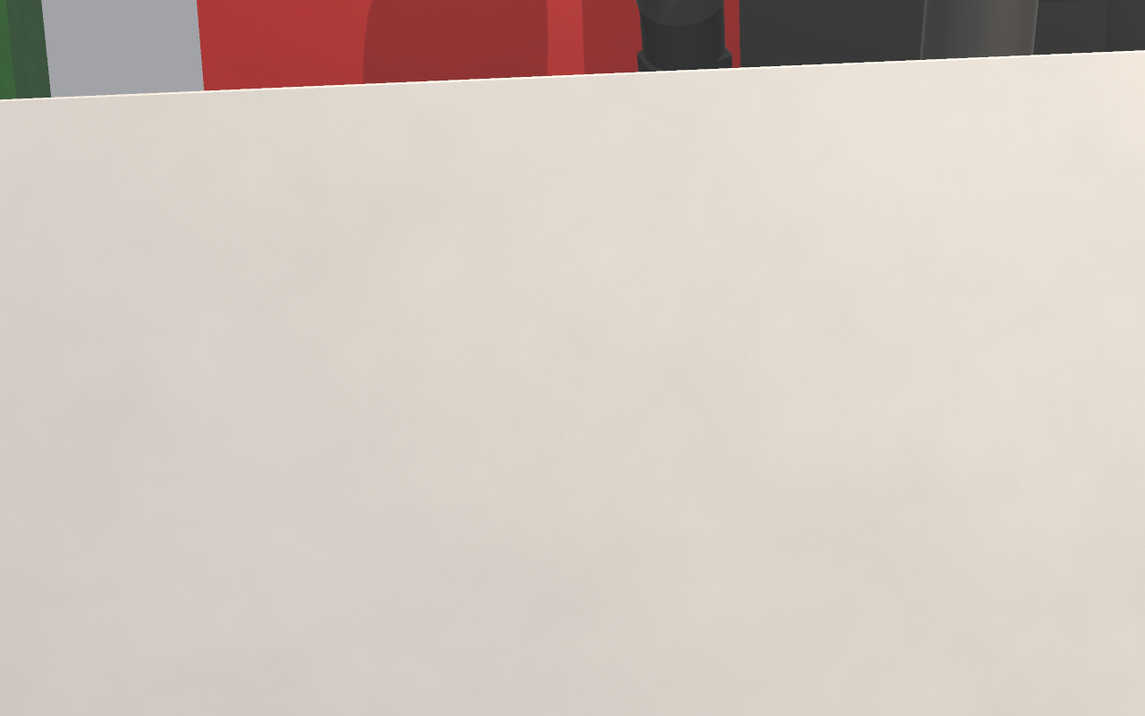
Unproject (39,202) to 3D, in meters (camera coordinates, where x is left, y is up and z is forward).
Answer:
(0.171, 0.050, 0.528)

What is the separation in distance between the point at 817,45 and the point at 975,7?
0.345 m

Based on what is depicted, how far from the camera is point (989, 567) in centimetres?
58.9

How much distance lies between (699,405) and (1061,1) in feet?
2.815

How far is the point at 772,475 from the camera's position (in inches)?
22.57

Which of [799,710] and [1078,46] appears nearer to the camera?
[799,710]

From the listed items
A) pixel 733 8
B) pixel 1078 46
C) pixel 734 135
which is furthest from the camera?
pixel 733 8

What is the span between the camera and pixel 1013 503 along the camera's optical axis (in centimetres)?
58.5

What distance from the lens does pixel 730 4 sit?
157.4 cm

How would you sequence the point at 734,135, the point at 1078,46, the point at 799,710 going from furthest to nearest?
the point at 1078,46 → the point at 799,710 → the point at 734,135

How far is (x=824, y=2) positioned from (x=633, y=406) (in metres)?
0.857

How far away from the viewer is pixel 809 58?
135.3 centimetres

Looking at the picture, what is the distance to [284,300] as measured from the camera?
0.543m

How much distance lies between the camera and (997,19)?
3.315 feet

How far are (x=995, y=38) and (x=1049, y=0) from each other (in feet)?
1.040

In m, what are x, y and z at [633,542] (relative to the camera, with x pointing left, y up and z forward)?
(-0.021, -0.064, 0.573)

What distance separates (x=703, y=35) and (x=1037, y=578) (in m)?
0.736

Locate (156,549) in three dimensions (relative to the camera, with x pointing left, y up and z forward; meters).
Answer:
(0.141, -0.065, 0.555)

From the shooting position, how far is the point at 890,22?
133.1 cm

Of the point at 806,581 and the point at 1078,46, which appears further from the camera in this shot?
the point at 1078,46

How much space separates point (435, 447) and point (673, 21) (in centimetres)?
74.2

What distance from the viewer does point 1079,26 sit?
1270mm
